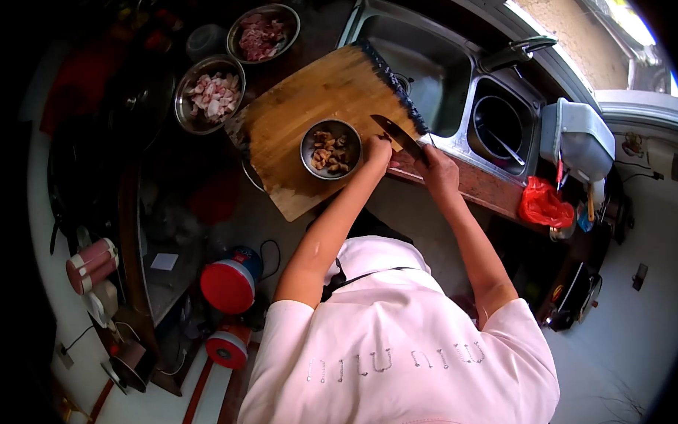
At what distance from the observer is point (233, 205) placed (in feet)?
4.13

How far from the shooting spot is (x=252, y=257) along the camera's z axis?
1.35 meters

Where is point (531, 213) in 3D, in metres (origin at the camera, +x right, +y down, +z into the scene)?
(0.683, -0.002, 0.601)

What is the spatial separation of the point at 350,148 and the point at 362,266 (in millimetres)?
267

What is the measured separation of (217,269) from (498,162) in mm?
1416

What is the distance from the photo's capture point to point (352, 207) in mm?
376

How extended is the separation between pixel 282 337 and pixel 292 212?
1.213 feet

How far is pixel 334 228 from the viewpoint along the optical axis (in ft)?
1.14

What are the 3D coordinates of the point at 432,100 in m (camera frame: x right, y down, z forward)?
(0.335, -0.415, 0.718)

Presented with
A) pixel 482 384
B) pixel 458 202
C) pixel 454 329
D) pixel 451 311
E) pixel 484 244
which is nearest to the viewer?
pixel 482 384

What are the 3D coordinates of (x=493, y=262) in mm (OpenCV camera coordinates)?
(289, 94, 351)

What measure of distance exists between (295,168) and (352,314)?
1.287ft

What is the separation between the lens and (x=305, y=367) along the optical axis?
17.9 centimetres

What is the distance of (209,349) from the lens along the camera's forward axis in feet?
3.84

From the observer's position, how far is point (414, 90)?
728 mm

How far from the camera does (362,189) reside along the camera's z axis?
38.8cm

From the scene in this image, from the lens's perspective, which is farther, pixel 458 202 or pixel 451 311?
pixel 458 202

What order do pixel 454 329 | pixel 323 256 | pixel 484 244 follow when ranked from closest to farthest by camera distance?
pixel 454 329, pixel 323 256, pixel 484 244

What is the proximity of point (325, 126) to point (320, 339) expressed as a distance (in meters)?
0.44

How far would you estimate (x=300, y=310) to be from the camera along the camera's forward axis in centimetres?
25.9

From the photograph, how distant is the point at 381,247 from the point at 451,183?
196 mm

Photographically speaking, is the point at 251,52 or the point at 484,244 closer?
the point at 484,244

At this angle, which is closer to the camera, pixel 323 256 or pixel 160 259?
pixel 323 256
